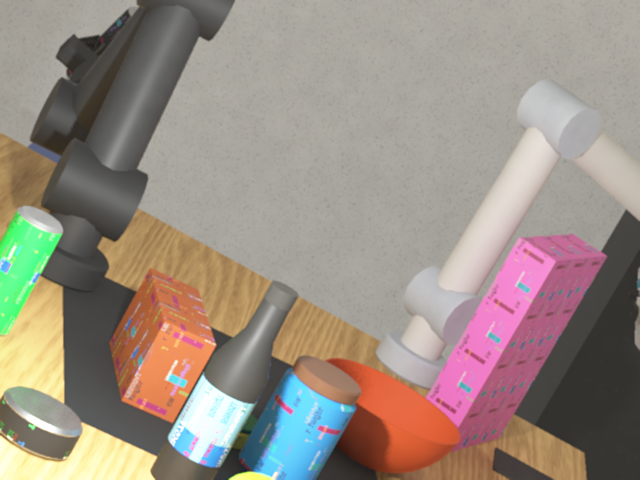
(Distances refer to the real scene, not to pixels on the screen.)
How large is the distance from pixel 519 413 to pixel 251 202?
1131 mm

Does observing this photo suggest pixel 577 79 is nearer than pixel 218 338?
No

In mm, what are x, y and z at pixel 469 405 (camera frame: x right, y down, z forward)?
(182, 201, 3017)

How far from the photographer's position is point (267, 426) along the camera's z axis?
2600 millimetres

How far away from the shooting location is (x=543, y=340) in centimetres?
313.3

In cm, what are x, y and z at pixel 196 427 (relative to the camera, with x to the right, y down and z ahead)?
(-12.2, 18.5, 244.3)

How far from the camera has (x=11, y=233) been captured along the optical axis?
2579 millimetres

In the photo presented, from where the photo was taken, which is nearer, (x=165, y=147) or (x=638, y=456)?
(x=638, y=456)

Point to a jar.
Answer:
(301, 421)

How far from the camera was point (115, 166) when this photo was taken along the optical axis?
286.7 centimetres

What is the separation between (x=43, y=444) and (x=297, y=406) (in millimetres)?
330

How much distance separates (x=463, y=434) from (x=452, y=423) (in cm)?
16.6

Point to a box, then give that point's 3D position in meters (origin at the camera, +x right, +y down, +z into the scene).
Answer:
(161, 345), at (-0.167, 0.111, 2.607)

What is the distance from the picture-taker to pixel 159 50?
9.452 ft

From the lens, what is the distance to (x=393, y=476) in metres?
2.860

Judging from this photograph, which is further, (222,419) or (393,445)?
(393,445)

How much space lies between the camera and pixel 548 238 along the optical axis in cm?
307.1

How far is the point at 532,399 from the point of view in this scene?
530.1cm

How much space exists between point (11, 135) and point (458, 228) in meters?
1.188
